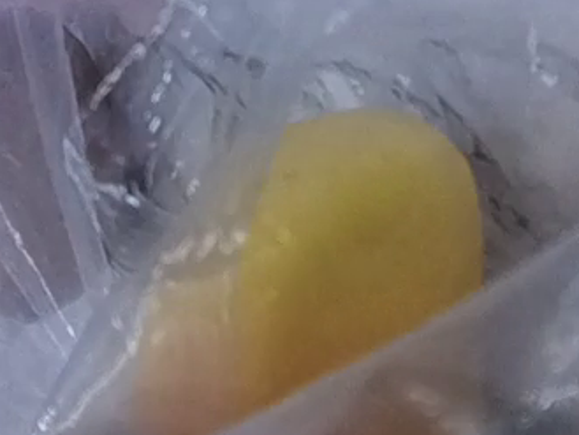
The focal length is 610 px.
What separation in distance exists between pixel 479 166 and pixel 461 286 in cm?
2.2

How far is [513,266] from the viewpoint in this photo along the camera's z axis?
98mm

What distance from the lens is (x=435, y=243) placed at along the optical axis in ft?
0.287

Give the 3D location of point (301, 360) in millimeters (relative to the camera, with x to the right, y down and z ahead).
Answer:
(2, 20, 83)

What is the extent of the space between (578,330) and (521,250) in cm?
1.7

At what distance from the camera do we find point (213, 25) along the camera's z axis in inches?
5.04

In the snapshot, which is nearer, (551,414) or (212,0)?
(551,414)

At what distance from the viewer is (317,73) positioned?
11.8 centimetres

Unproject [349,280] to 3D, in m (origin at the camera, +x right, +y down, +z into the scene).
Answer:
(0.008, 0.009, 0.083)

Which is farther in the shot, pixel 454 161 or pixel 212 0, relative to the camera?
pixel 212 0

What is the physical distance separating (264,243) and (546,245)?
4.6cm

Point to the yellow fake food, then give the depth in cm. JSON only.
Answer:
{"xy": [345, 249], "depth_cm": 8.3}

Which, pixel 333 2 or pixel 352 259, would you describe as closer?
pixel 352 259

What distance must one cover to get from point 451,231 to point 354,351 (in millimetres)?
23

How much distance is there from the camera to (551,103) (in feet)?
0.290

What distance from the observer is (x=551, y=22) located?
8.6cm

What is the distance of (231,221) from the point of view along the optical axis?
0.280ft

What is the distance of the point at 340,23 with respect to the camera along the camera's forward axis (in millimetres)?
113
